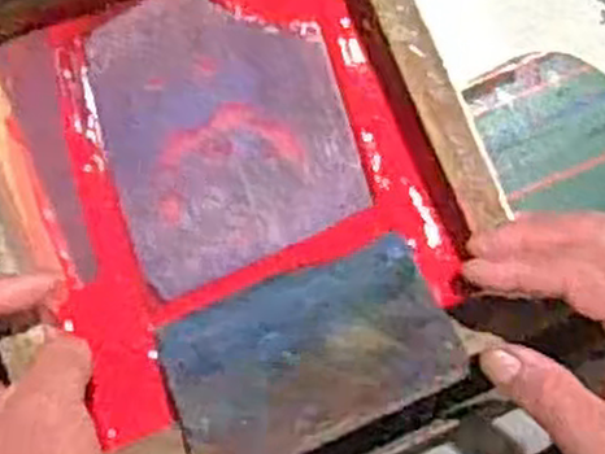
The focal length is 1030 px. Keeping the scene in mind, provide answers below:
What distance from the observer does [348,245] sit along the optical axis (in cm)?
50.7

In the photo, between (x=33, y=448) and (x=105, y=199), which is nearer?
(x=33, y=448)

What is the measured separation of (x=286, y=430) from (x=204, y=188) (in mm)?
142

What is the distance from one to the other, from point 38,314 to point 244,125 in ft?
0.444

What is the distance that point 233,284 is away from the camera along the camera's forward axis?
0.517 m

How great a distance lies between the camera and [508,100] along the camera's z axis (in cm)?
52.4

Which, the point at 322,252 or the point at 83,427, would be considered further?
the point at 322,252

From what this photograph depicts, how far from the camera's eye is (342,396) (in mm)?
446

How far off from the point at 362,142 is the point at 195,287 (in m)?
0.110

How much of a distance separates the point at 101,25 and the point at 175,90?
4.9 centimetres

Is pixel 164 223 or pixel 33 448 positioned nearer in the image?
pixel 33 448

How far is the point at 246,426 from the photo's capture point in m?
0.448

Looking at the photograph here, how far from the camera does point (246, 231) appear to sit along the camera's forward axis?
1.719 ft

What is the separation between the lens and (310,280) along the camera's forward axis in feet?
1.628

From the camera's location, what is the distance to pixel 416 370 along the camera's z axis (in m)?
0.445

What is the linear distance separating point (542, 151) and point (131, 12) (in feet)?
0.725

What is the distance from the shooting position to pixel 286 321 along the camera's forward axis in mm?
483

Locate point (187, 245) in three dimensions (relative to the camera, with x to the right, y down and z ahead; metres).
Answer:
(-0.056, 0.009, 0.523)

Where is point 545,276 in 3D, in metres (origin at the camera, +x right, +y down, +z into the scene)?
(0.099, 0.020, 0.411)

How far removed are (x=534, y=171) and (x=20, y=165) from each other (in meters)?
0.256

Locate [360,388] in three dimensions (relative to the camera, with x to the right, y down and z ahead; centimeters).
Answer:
(2.5, 6.9, 44.6)
